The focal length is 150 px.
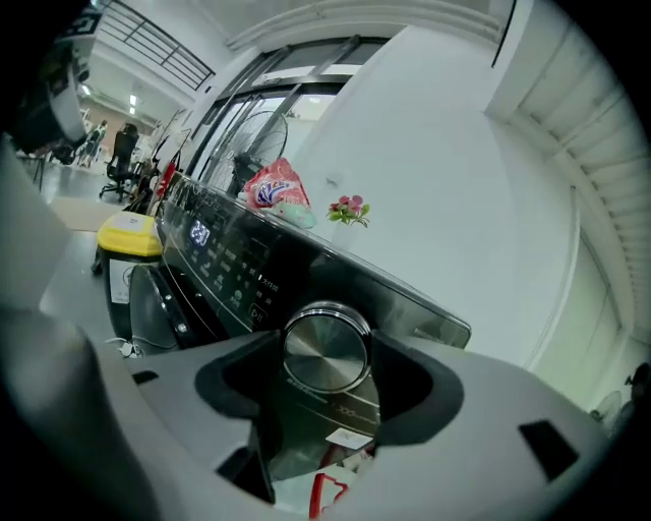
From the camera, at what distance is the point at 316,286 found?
0.112m

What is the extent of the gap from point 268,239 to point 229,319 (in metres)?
0.086

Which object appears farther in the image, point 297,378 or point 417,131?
point 417,131

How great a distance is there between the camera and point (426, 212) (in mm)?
756

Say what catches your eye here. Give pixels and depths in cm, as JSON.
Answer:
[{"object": "dial", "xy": [327, 348], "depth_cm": 9.0}]

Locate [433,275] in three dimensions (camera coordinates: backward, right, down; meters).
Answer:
(-0.739, 0.600, 0.094)

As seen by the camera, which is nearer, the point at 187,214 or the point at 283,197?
the point at 187,214

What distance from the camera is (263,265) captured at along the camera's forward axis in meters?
0.123

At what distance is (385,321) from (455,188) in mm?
1050

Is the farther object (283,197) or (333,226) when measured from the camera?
(333,226)

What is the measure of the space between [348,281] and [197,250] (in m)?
0.169

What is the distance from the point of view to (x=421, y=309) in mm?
97

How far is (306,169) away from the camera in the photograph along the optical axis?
3.216 ft

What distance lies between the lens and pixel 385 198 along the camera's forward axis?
2.717 ft

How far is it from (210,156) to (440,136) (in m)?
2.816

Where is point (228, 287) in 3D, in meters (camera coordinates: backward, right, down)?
(-0.130, -0.090, 0.028)

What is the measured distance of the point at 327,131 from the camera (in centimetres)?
94.6

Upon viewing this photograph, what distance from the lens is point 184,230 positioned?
0.164 m
